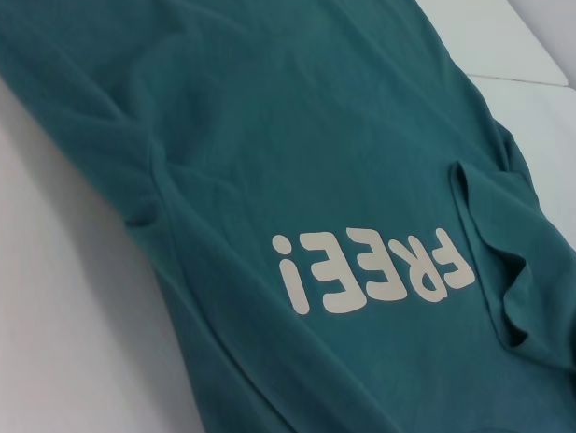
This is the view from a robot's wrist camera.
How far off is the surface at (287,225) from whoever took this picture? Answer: 34.4 centimeters
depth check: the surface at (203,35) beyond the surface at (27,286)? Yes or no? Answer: yes
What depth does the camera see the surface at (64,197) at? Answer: 27.9 centimeters
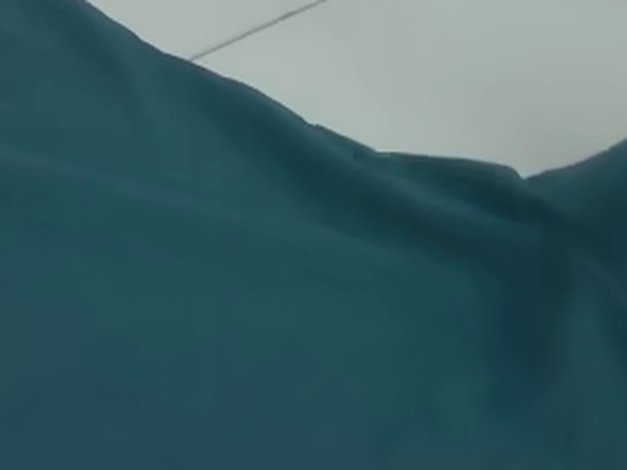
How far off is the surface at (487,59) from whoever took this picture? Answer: 64.8 centimeters
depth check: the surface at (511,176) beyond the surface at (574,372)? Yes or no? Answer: yes
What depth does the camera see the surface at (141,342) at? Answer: 41.3 centimeters
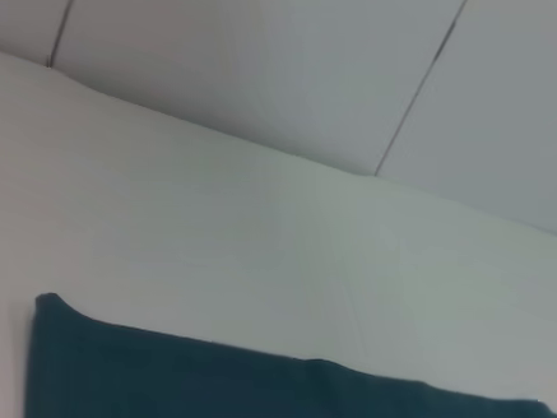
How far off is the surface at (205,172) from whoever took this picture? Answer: 71.9 centimeters
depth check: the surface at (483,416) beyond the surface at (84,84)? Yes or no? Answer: no
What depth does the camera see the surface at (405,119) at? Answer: 91.0 centimeters
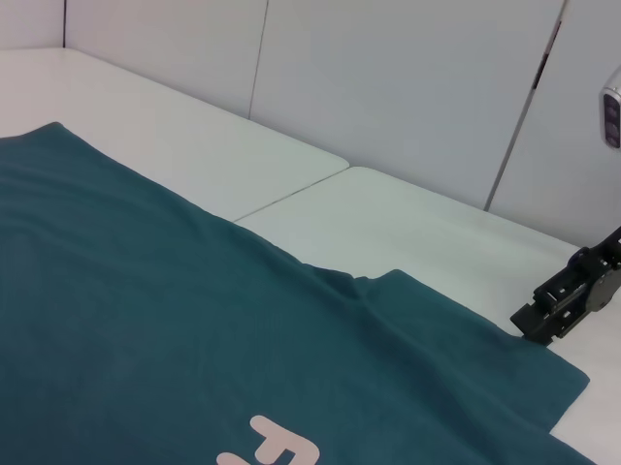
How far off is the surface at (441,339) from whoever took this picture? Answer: 46.5 centimeters
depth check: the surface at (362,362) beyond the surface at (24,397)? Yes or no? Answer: yes
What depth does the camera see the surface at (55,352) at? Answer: 36.9 centimeters
